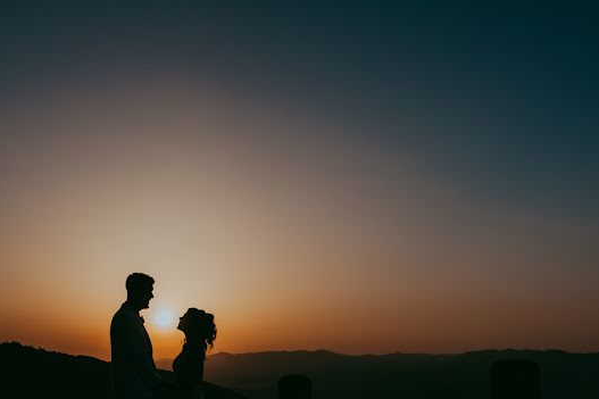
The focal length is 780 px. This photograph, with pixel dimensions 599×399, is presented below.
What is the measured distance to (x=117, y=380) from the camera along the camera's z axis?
9.19 m

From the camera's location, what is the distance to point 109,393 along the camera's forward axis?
9442 mm

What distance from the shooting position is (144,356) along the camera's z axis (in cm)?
919

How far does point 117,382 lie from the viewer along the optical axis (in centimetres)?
918

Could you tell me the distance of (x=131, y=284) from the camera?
9352 mm

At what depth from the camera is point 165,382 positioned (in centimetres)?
909
